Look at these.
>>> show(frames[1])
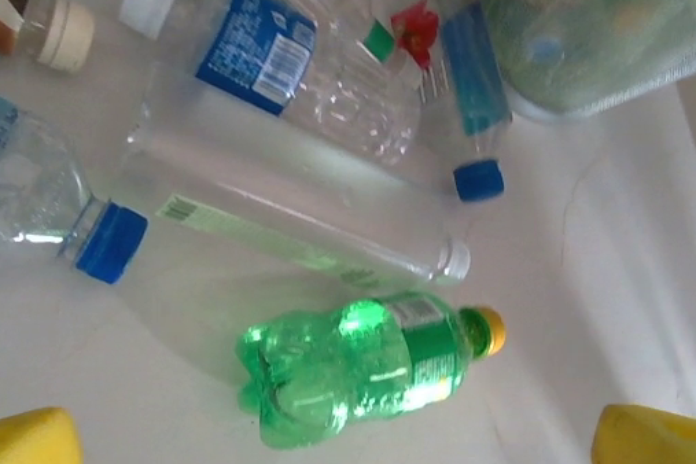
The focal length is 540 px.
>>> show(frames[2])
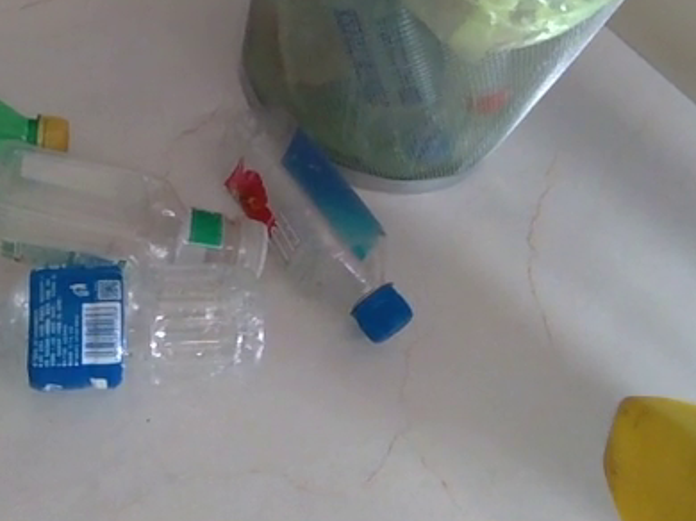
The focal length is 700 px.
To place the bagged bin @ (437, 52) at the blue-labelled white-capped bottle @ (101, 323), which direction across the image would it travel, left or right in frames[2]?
left
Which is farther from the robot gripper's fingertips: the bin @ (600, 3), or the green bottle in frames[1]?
bin
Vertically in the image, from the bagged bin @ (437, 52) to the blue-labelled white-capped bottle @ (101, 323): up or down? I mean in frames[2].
down
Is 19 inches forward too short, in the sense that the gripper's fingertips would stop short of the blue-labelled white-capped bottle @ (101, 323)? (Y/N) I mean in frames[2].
N
